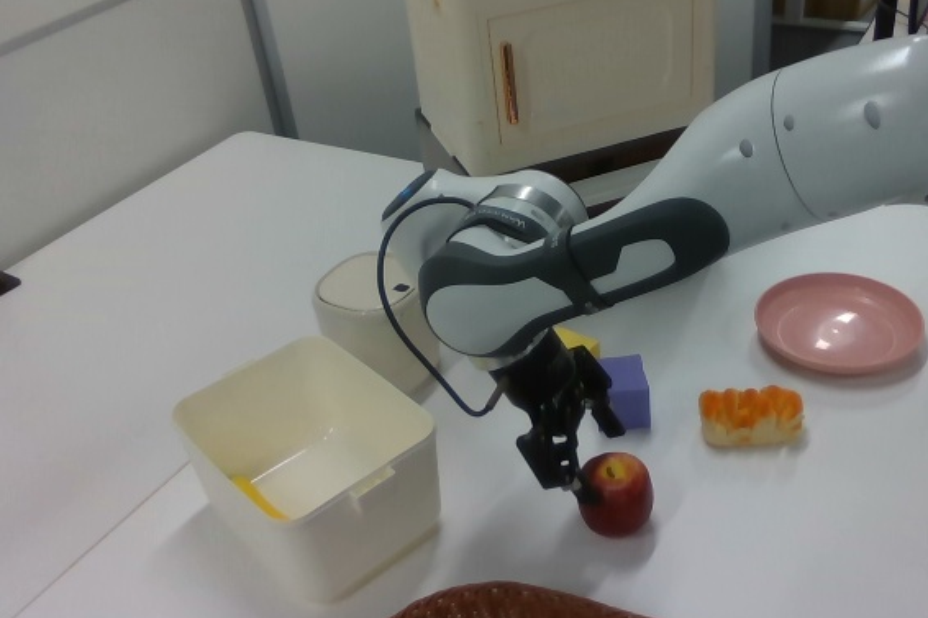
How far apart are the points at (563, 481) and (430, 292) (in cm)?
26.1
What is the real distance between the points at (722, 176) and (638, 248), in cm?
7.4
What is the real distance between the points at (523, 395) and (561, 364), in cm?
4.5
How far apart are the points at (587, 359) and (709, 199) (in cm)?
37.2
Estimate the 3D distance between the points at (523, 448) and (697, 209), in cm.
34.7
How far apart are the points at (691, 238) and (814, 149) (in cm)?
9.8
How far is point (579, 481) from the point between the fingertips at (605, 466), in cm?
5.9
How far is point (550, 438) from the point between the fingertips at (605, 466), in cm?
7.6
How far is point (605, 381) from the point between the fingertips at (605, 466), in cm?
8.5
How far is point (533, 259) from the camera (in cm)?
71.3
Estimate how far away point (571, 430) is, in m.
0.938
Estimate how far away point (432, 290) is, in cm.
75.6
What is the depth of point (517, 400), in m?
0.929
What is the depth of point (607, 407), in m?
1.013
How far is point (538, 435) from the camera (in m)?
0.908
